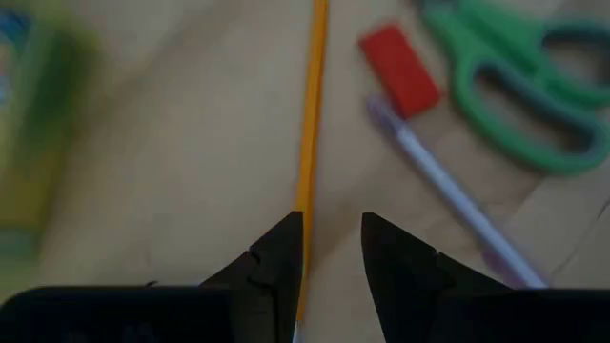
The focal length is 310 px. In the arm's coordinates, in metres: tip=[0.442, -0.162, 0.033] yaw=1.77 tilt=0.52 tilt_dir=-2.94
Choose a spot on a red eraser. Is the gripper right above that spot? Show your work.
Red eraser: pixel (401, 71)
Going straight down, the gripper lands at: (328, 227)
Error right in the image: about 0.035 m
Error up in the image: about 0.074 m
Image right, in the arm's axes = (cos(yaw), sin(yaw)) = (cos(1.77), sin(1.77)) = (-0.198, 0.980)
Image up, in the arm's axes = (-sin(yaw), cos(yaw)) = (-0.980, -0.198)
Move = error right * image right + error up * image up = 0.035 * (-0.198, 0.980) + 0.074 * (-0.980, -0.198) = (-0.079, 0.020) m
Goal = tip + move = (0.442, -0.162) + (-0.079, 0.020) = (0.363, -0.142) m
Distance to move = sqrt((-0.079)^2 + 0.020^2) = 0.081 m
Lined up (within 0.02 m)? 0.081 >= 0.02, so no
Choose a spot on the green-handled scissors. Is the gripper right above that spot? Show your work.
Green-handled scissors: pixel (492, 39)
Going straight down, the gripper lands at: (328, 227)
Error right in the image: about 0.078 m
Error up in the image: about 0.088 m
Image right, in the arm's axes = (cos(yaw), sin(yaw)) = (cos(1.77), sin(1.77)) = (-0.198, 0.980)
Image up, in the arm's axes = (-sin(yaw), cos(yaw)) = (-0.980, -0.198)
Move = error right * image right + error up * image up = 0.078 * (-0.198, 0.980) + 0.088 * (-0.980, -0.198) = (-0.102, 0.059) m
Goal = tip + move = (0.442, -0.162) + (-0.102, 0.059) = (0.340, -0.103) m
Distance to move = sqrt((-0.102)^2 + 0.059^2) = 0.118 m
Lined up (within 0.02 m)? 0.118 >= 0.02, so no
